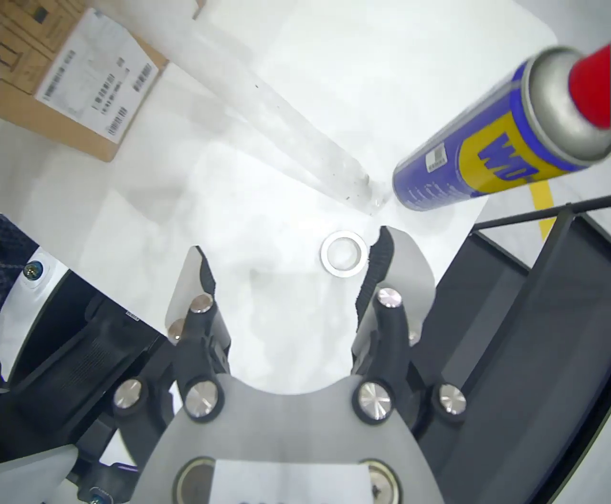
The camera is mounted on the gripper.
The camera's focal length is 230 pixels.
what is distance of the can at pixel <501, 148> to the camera 11.3 centimeters from the camera.
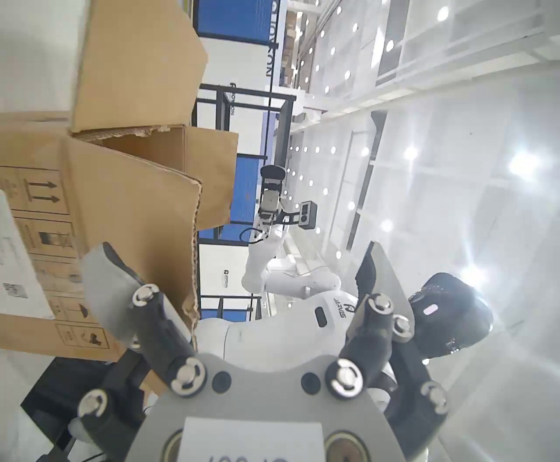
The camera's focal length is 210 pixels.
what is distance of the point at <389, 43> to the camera 424.1 centimeters from the camera.
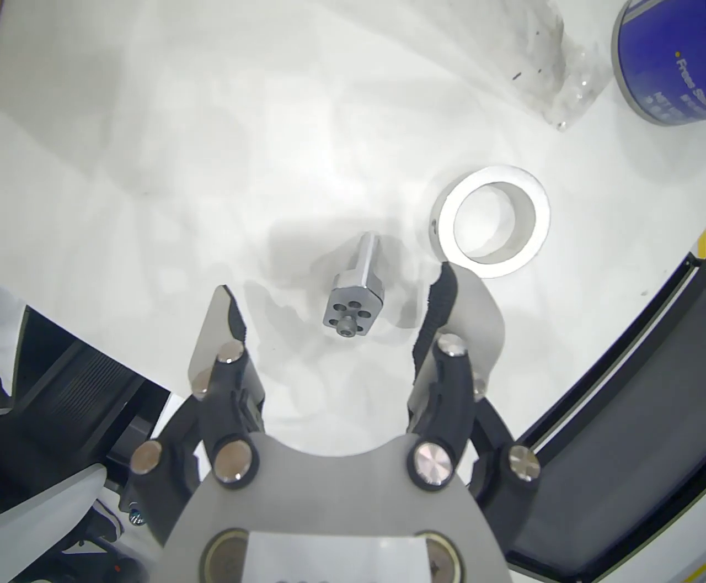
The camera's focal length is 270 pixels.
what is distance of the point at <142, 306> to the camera 15.6 centimeters from the camera.
